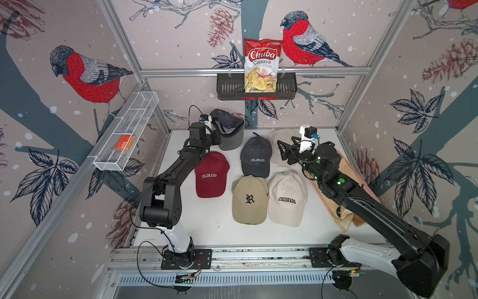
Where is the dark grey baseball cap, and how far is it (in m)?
(256, 151), 0.963 m
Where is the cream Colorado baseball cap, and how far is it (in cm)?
(288, 193), 86.7 cm
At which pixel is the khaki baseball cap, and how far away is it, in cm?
(250, 193), 85.5 cm
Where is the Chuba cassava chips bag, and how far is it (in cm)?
(261, 56), 86.6 cm
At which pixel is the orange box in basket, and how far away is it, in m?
(124, 142), 0.727 m
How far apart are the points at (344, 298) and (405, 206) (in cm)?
45.8
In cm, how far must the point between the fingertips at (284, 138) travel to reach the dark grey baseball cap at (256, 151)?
27.5
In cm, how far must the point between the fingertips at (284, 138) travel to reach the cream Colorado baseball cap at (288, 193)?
30.5
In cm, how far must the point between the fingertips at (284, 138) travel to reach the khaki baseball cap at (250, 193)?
32.0
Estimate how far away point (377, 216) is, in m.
0.46
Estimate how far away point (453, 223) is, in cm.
60.6
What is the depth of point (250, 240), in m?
0.81
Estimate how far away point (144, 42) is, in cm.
85.5
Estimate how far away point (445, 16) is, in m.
0.61
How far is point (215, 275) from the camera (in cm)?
71.6
